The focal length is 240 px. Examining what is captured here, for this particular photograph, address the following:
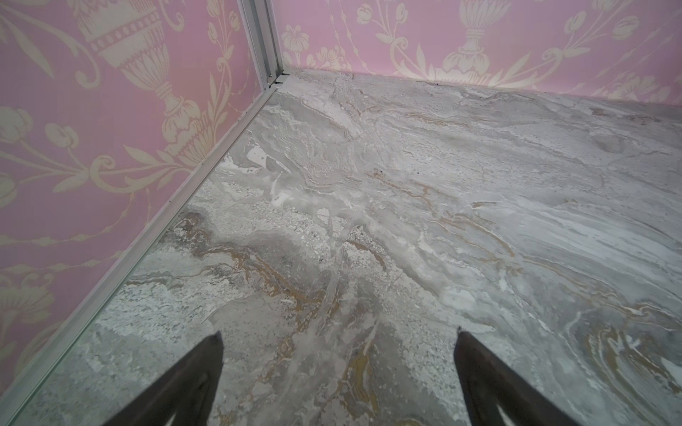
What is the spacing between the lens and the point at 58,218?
0.201 metres

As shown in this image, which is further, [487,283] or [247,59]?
[247,59]

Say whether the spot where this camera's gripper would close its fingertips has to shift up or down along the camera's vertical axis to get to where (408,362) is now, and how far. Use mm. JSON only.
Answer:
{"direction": "down", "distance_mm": 39}

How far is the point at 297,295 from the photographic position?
0.177m

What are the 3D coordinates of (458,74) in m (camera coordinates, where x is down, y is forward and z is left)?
(-0.197, 0.373, -0.187)

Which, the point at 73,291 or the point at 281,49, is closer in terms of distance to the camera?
the point at 73,291

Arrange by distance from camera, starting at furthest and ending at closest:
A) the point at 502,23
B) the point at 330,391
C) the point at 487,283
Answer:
the point at 502,23 > the point at 487,283 > the point at 330,391

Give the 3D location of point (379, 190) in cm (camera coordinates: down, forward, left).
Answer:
(-1.7, 23.5, -4.0)

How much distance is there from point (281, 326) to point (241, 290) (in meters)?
0.041

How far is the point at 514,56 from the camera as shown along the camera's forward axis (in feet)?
1.113

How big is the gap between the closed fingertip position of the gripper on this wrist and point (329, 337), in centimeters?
7.3

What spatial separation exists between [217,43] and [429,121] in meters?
0.302

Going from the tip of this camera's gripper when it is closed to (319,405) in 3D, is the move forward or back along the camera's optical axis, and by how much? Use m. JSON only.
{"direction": "forward", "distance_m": 0.045}

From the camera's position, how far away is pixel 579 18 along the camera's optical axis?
0.296 meters

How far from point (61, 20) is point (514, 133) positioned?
1.415 feet

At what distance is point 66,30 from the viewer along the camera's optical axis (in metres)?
0.185

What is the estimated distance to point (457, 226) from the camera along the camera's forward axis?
208 mm

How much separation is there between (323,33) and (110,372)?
1.474ft

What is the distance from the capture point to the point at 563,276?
17.8 cm

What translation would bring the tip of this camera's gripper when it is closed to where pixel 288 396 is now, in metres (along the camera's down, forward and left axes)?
(0.054, 0.048, 0.029)

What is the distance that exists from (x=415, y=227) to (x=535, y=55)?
322 millimetres

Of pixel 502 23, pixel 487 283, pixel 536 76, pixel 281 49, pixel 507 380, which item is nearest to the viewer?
pixel 507 380

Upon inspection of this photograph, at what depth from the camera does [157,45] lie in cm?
25.2

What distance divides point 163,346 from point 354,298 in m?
0.132

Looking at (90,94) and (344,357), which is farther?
(90,94)

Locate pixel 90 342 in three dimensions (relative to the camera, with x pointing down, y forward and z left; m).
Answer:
(0.085, 0.163, 0.169)

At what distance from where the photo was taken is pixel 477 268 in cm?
18.4
